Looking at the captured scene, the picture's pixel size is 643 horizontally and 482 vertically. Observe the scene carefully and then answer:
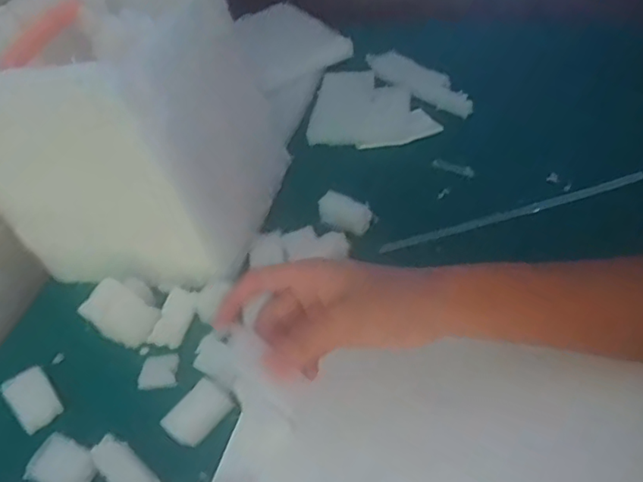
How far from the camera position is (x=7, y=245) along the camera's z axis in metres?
0.581

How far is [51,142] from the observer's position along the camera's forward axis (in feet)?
1.592

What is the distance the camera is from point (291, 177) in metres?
0.702

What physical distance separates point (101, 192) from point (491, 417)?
1.217 feet

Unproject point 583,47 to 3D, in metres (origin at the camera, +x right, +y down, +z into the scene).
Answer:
(0.510, -0.376, 1.112)

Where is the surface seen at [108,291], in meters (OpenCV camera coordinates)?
(-0.188, 0.045, 0.525)

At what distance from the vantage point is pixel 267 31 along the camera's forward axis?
871 mm

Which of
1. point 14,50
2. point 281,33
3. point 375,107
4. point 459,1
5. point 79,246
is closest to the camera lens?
point 14,50

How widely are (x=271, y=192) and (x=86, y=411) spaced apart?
28.1cm

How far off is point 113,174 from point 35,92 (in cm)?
8.4

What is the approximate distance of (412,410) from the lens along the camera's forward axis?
1.470ft

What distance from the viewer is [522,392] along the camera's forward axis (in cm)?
44.3

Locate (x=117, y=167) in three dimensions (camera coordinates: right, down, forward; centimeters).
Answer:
(-16.8, -6.1, 49.1)

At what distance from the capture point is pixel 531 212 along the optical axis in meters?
0.572

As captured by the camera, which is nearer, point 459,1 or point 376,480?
point 376,480

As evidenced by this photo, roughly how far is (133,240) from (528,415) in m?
0.369

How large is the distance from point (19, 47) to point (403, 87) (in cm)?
42.9

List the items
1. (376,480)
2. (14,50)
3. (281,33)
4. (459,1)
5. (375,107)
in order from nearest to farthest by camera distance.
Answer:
1. (376,480)
2. (14,50)
3. (375,107)
4. (281,33)
5. (459,1)

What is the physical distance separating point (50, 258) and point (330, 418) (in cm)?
33.8

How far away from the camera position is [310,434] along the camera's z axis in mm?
431

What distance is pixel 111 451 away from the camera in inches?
17.90

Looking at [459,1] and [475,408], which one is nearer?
[475,408]

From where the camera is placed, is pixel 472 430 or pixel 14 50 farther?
pixel 14 50
